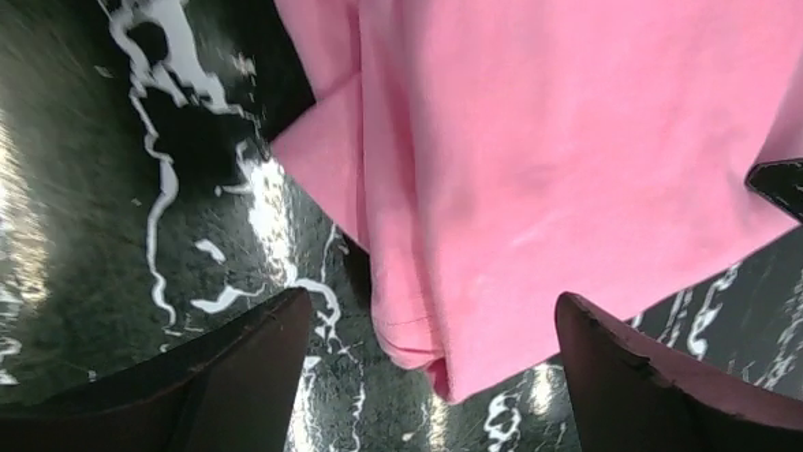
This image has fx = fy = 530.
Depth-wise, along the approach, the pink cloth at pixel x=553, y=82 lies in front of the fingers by 3 in.
